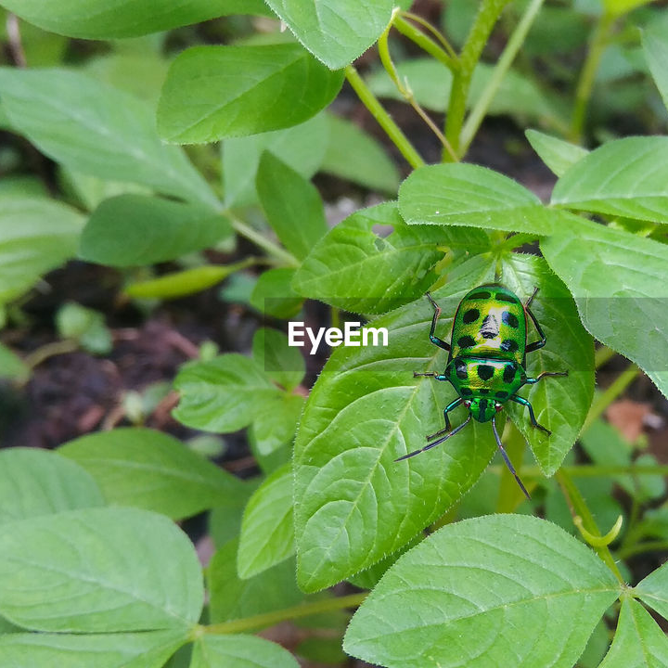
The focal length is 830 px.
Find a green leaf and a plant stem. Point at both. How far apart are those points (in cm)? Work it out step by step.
Green leaf: at (401, 421), depth: about 7.9 cm
Plant stem: at (285, 614), depth: about 9.9 cm
Difference across the image: about 3.0 cm
Depth difference = 9.9 - 7.9 = 2.0 cm
Distance = sqrt(difference across the image^2 + depth difference^2) = sqrt(3.0^2 + 2.0^2) = 3.6 cm
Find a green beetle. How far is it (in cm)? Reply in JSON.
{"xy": [487, 359], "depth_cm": 8.1}
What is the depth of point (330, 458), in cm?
7.7
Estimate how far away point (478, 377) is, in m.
0.08
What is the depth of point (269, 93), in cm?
8.9
